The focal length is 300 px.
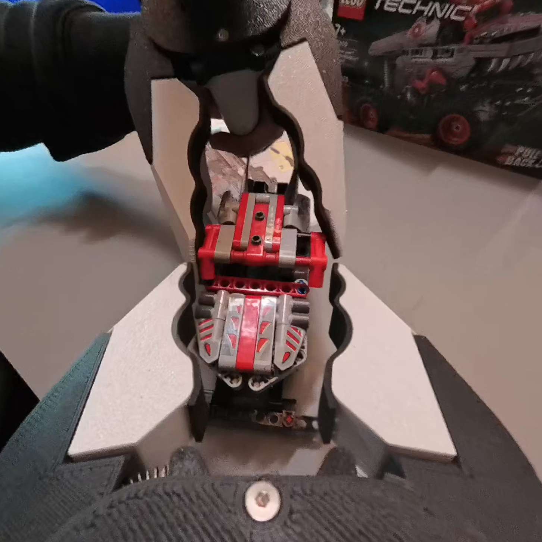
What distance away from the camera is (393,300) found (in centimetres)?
23.6

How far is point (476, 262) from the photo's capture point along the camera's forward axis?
26.0 cm

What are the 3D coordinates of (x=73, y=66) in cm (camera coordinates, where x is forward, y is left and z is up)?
(22.2, 14.2, 14.5)

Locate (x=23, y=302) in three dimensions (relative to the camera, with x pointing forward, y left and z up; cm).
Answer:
(23.6, 20.1, -2.7)

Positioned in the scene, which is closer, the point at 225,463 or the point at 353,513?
the point at 353,513

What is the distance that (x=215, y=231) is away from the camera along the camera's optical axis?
15.9 centimetres

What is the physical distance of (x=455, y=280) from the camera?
0.248 meters

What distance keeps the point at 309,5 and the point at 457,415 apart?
0.183m

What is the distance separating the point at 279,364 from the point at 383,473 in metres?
0.072

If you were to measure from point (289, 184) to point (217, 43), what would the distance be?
0.253 ft

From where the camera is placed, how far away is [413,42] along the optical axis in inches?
12.59

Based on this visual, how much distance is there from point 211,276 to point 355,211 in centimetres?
19.7

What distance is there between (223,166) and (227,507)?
12.81 inches

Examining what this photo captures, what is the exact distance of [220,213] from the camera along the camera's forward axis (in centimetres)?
16.9

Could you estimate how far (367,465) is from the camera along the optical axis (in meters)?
0.065

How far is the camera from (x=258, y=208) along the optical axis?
0.545 feet

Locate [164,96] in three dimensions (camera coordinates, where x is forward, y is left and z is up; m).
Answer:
(0.155, 0.053, 0.086)

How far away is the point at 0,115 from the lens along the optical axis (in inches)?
9.43

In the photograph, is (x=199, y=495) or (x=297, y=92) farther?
(x=297, y=92)

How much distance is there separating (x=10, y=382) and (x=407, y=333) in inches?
11.45

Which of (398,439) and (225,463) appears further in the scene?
(225,463)
